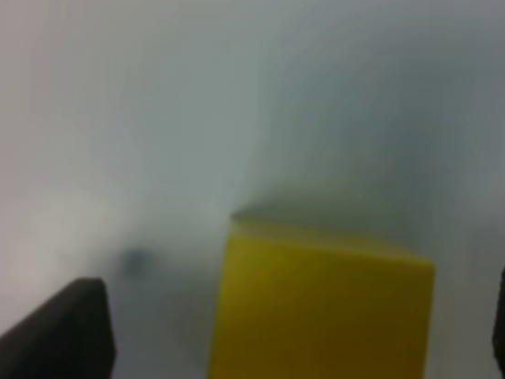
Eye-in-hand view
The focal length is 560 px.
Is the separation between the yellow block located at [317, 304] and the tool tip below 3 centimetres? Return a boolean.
true

